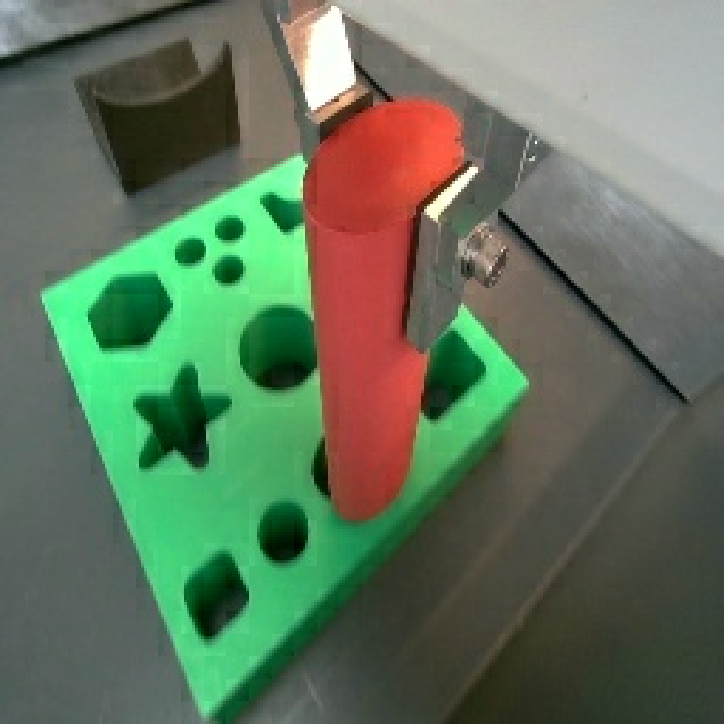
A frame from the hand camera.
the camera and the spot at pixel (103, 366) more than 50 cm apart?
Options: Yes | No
No
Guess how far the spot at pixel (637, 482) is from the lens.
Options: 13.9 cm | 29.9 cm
29.9 cm
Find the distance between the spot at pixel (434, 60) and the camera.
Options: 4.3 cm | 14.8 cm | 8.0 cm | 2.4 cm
8.0 cm
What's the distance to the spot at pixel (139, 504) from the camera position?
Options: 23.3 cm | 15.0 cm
23.3 cm
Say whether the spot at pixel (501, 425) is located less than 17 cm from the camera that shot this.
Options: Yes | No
No
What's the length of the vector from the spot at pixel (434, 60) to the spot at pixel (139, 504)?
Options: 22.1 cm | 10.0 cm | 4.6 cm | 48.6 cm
22.1 cm
